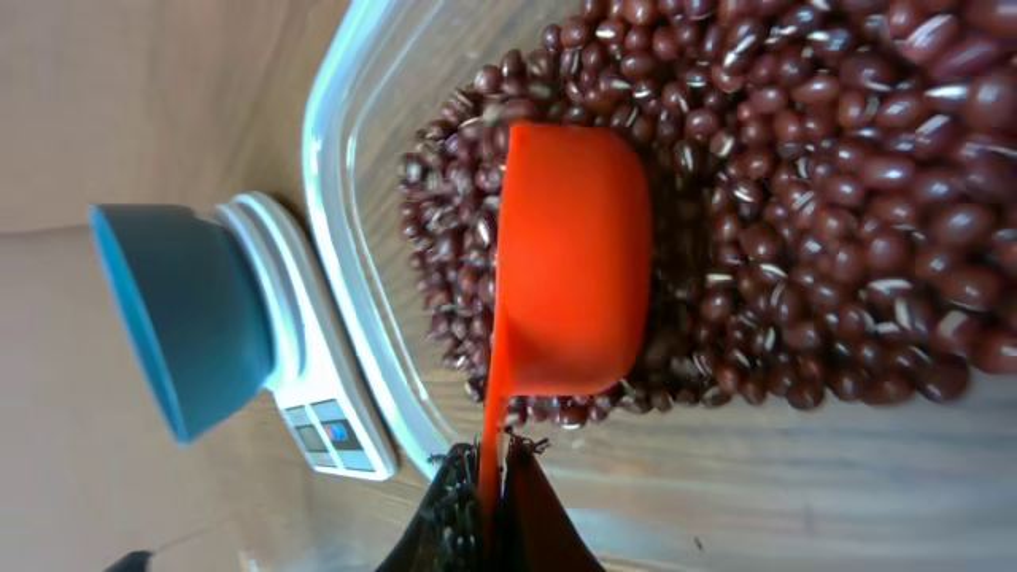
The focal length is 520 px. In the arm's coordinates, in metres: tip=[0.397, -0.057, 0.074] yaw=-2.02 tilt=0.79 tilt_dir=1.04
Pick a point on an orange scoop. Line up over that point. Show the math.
Orange scoop: pixel (574, 261)
Spot straight below the gripper: (632, 384)
Error right in the picture ≈ -0.002 m
Error up in the picture ≈ 0.036 m
Picture right, in the arm's axes = (cos(yaw), sin(yaw)) = (cos(-2.02), sin(-2.02)) = (-0.434, -0.901)
Picture up, in the arm's axes = (-sin(yaw), cos(yaw)) = (0.901, -0.434)
Move = error right × picture right + error up × picture up = -0.002 × (-0.434, -0.901) + 0.036 × (0.901, -0.434) = (0.033, -0.014) m
Target = tip + move = (0.397, -0.057) + (0.033, -0.014) = (0.430, -0.071) m
Distance to move = √(0.033² + (-0.014)²) = 0.036 m
Lined up before moving (within 0.02 m)? 0.036 ≥ 0.02, so no
